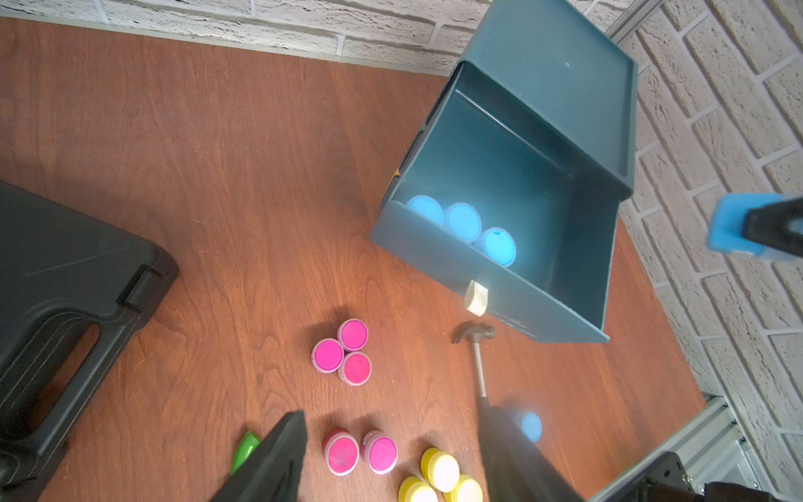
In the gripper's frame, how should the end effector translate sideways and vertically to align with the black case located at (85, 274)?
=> left by 25.2 cm / down by 2.6 cm
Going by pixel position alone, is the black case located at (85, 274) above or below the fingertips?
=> above
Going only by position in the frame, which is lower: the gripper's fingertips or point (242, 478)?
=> point (242, 478)
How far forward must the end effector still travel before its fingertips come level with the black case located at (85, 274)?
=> roughly 13.6 cm
